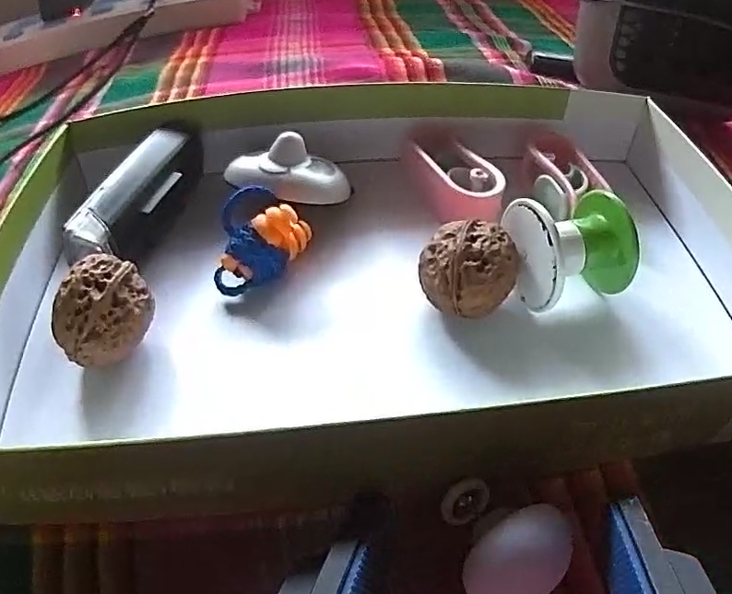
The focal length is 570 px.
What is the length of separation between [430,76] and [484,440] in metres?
0.234

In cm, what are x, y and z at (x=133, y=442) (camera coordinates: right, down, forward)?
(-4.5, 2.5, 9.8)

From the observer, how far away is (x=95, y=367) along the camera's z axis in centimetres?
15.4

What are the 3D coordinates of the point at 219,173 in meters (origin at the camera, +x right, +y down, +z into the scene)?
(-0.060, -0.050, 0.221)

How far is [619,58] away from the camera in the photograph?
0.256 meters

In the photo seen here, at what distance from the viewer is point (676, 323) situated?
6.44 inches

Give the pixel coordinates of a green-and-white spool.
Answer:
[569,250]

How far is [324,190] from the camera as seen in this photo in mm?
186

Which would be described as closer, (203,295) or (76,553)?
(76,553)

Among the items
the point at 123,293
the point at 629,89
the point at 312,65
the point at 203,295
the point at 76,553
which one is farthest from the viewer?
the point at 312,65

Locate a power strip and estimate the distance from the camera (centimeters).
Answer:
(117,16), 35.3 centimeters

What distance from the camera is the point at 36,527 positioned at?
0.397 ft

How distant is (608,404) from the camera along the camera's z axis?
4.15 inches

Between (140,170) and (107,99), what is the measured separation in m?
0.153

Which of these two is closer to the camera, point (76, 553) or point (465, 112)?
point (76, 553)

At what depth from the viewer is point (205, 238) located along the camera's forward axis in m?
0.194

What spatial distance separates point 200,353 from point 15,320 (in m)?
0.066

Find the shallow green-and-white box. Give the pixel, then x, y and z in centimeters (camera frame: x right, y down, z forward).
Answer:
[348, 448], at (-0.4, 2.9, 10.6)

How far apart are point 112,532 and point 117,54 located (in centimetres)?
33.6

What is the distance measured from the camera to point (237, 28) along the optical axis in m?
0.366

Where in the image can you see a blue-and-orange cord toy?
(260, 241)
